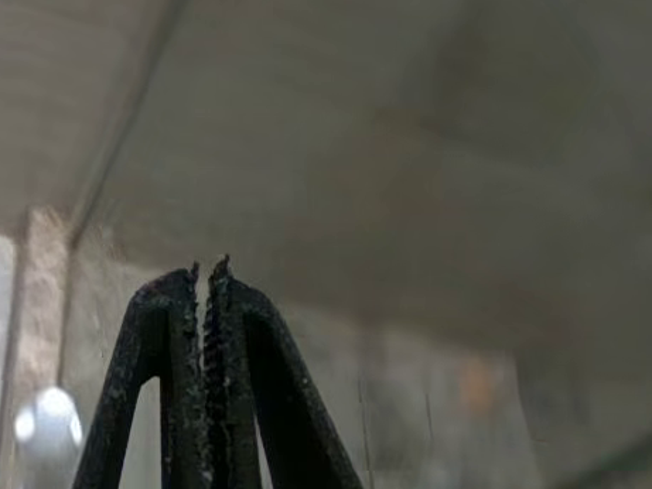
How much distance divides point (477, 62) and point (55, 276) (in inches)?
16.62

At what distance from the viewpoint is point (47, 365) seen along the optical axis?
0.799 m

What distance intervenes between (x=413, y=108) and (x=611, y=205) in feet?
0.813

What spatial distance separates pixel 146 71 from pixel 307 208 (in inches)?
9.51

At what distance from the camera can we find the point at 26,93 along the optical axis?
775mm

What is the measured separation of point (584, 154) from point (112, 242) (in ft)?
1.461

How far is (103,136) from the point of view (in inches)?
32.05

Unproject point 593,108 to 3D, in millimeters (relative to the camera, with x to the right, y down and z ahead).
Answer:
(219, -114, 872)

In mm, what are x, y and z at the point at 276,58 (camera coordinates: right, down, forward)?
(-45, -152, 781)

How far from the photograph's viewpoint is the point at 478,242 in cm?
98.9

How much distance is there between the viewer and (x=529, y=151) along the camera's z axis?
35.56 inches

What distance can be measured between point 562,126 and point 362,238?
0.207m

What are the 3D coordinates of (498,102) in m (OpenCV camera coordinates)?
(0.139, -0.119, 0.854)

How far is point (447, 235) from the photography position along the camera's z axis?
975 mm

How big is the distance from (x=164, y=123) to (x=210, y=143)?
53 millimetres

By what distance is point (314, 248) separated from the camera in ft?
3.158

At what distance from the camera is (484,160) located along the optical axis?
904 mm

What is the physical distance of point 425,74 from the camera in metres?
0.817
